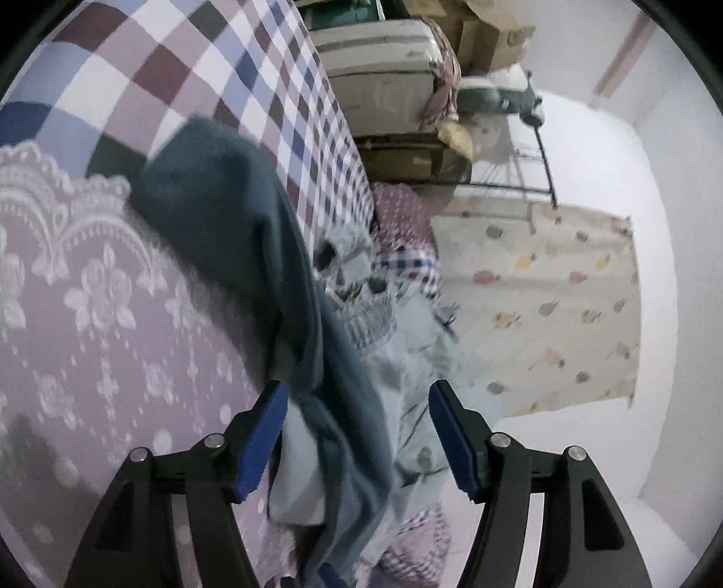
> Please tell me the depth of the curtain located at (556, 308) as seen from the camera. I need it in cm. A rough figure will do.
122 cm
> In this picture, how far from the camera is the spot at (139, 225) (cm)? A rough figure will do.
7 cm
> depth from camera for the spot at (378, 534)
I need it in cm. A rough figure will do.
49 cm
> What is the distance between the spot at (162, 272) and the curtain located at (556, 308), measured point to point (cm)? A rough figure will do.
162 cm
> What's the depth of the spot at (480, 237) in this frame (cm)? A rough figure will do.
128 cm
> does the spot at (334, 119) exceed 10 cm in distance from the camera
yes
